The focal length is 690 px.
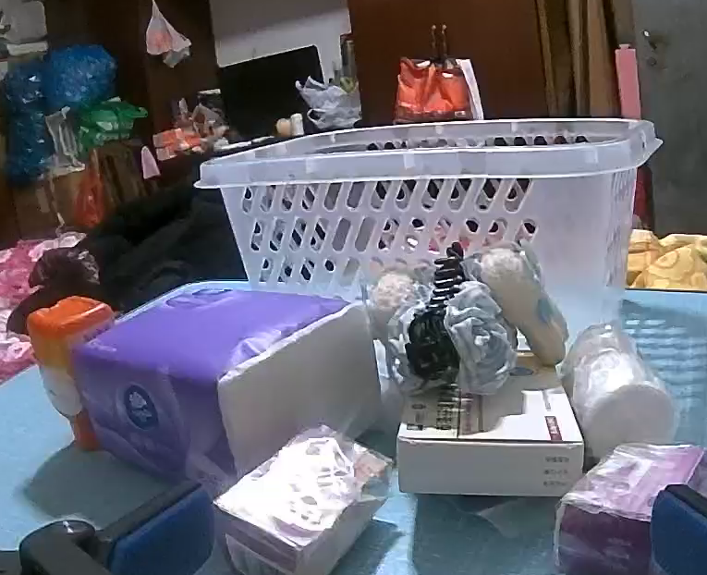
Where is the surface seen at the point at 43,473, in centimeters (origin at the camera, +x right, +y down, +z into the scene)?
(-17.3, 9.9, 34.3)

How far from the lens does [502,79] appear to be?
8.221 ft

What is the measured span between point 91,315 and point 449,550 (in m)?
0.22

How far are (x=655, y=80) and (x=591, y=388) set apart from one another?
264.1cm

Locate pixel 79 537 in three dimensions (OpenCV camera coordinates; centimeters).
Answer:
(-4.0, 3.5, 8.9)

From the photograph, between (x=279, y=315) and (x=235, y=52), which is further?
(x=235, y=52)

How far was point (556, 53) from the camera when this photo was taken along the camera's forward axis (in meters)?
2.52

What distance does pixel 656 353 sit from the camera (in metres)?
0.39

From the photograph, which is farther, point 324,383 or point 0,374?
point 0,374

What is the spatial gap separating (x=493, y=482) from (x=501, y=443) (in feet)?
0.05

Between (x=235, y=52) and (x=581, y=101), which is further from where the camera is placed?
(x=235, y=52)

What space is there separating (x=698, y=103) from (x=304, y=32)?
191.0 cm

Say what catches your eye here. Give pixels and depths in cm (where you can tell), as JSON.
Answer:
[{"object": "white box", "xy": [491, 439], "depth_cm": 24.4}, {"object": "clear roll", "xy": [615, 379]}, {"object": "white lattice basket", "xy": [435, 208], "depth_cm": 37.9}]

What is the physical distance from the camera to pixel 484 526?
25.4 cm

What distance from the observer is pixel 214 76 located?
359.6 centimetres

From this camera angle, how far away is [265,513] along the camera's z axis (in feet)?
0.76

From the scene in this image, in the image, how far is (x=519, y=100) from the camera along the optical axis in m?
2.50

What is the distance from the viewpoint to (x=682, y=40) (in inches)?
94.67
